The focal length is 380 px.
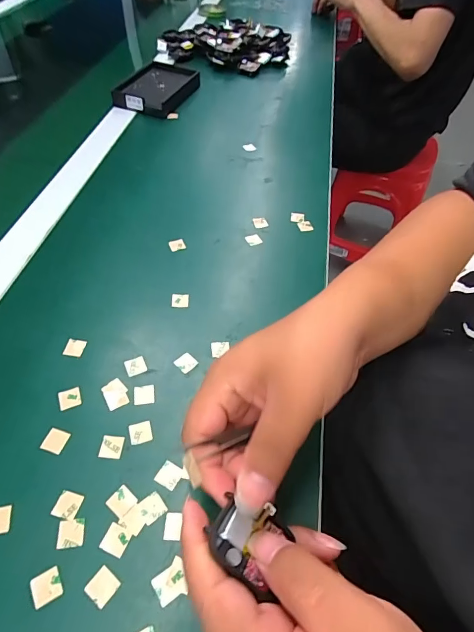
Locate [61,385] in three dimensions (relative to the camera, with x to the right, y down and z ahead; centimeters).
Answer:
(-13.9, 5.5, 30.4)

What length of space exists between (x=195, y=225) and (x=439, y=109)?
91.0 centimetres

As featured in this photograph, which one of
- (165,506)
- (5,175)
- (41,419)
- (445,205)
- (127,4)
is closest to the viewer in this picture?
(165,506)

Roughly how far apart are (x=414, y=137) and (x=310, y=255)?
35.35 inches

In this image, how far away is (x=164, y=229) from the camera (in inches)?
16.63

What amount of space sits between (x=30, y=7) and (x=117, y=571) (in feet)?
4.379

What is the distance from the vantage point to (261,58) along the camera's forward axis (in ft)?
2.328

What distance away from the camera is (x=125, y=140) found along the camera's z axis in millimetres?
534

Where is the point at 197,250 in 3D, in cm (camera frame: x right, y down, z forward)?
(-4.2, -7.0, 40.9)

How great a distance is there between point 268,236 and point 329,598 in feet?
1.118

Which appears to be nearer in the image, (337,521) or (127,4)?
(337,521)

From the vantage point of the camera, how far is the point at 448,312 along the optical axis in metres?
0.274

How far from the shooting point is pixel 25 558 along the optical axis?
232 millimetres

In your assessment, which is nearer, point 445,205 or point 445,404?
point 445,404

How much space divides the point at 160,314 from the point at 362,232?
4.514ft

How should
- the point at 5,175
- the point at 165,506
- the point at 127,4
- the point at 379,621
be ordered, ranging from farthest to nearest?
the point at 127,4
the point at 5,175
the point at 165,506
the point at 379,621

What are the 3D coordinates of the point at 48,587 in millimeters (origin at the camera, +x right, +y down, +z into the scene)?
(-110, 158, 224)

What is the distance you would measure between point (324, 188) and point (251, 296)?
215 mm

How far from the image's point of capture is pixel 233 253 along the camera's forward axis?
409 mm

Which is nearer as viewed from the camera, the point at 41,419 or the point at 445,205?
the point at 41,419

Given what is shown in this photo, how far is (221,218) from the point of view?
441 mm

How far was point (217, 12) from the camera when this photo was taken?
93.1 cm

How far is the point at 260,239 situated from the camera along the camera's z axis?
42.6cm
